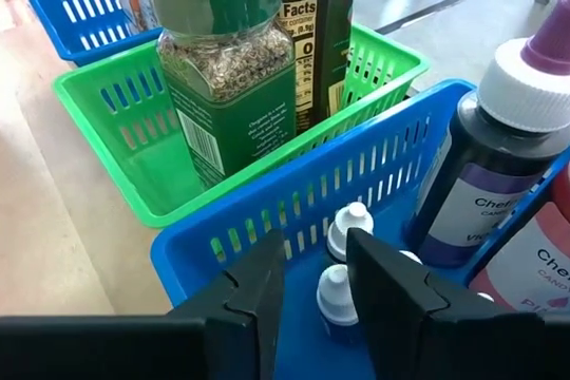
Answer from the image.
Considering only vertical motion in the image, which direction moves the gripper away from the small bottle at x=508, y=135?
down
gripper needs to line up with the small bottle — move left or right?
right
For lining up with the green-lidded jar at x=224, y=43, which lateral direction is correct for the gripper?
left
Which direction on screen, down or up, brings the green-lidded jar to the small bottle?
down
